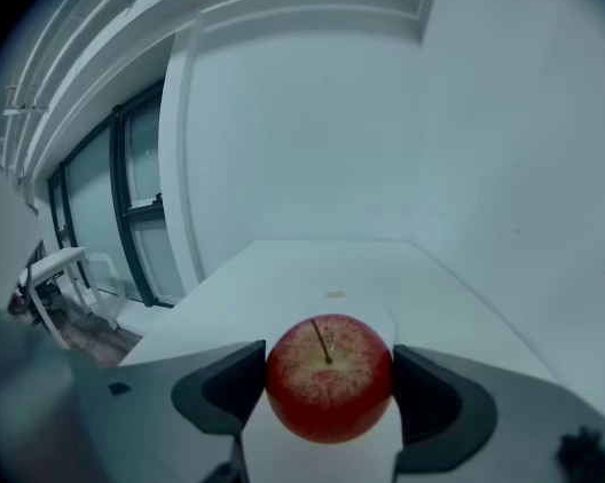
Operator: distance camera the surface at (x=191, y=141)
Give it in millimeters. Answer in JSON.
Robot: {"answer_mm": 619}
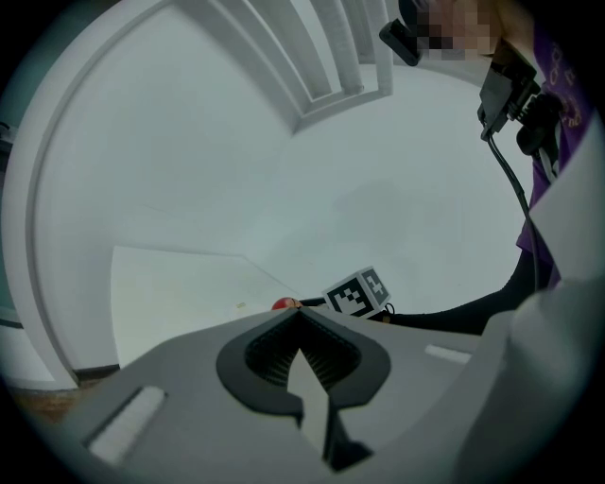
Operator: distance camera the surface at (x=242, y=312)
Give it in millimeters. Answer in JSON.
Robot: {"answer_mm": 344}
